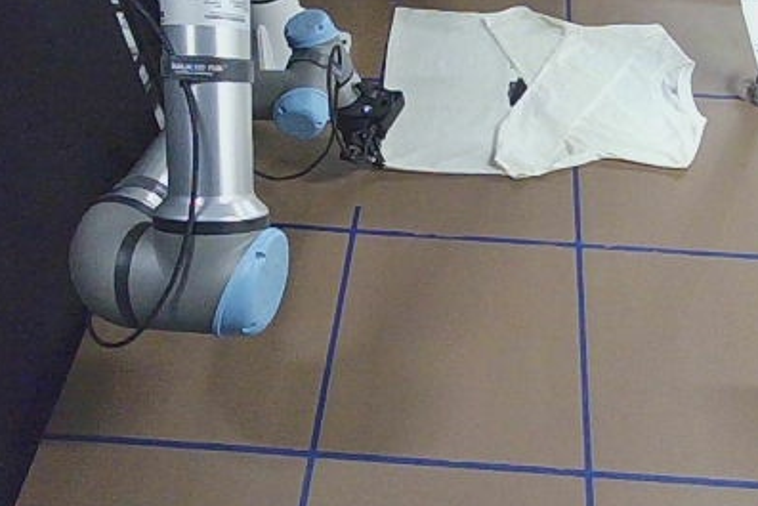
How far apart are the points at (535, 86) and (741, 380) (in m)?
0.709
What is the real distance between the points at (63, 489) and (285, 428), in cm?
31.2
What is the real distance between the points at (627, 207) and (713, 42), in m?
0.535
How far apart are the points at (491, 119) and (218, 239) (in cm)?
82.3
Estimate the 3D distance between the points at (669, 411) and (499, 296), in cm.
32.0
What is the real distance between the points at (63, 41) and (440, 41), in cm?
75.1
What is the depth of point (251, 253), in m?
0.703
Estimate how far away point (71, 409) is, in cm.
105.6
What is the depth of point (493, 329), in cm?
114.0
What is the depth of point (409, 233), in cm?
125.0
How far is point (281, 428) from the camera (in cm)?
104.2
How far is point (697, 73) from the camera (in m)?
1.495
